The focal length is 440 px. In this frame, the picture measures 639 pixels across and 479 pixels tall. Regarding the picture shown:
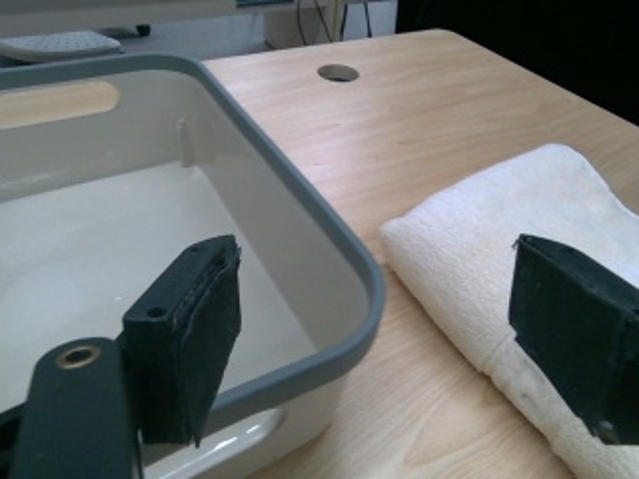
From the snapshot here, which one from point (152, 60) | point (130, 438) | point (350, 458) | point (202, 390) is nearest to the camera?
point (130, 438)

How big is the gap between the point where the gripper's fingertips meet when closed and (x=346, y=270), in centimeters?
7.6

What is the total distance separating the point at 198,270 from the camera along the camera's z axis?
83mm

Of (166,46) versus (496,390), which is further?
(166,46)

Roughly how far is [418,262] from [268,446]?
0.129 metres

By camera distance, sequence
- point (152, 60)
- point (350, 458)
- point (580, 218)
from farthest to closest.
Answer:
point (152, 60) → point (580, 218) → point (350, 458)

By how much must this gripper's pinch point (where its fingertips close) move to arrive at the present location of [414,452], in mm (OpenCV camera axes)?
(34, 95, 94)

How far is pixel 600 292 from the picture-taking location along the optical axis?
0.238ft

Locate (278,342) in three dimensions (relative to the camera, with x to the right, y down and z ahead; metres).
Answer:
(-0.023, 0.058, 0.244)

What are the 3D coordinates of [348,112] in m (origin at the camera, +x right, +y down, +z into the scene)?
(0.030, -0.130, 0.443)

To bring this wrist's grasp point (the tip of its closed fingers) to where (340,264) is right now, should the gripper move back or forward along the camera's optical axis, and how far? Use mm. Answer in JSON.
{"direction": "forward", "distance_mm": 79}

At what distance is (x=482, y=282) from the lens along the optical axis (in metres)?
0.230

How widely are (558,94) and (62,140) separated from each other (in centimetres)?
52.4

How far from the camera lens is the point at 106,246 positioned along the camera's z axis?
11.25 inches

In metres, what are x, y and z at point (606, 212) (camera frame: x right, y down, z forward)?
(0.193, -0.018, 0.285)

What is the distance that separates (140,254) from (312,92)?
273 millimetres

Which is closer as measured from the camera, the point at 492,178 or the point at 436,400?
the point at 436,400

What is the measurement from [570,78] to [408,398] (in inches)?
38.36

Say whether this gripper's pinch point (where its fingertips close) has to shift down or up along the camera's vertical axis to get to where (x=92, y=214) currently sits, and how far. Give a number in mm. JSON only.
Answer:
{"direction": "up", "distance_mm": 25}

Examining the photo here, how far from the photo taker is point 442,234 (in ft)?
0.819

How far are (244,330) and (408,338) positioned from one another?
0.095 m

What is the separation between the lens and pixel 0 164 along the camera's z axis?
0.293 meters

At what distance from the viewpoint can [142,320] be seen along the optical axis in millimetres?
67

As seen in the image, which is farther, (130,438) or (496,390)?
(496,390)

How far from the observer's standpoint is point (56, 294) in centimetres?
25.6

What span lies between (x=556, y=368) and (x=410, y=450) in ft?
0.480

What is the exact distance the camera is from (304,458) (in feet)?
0.663
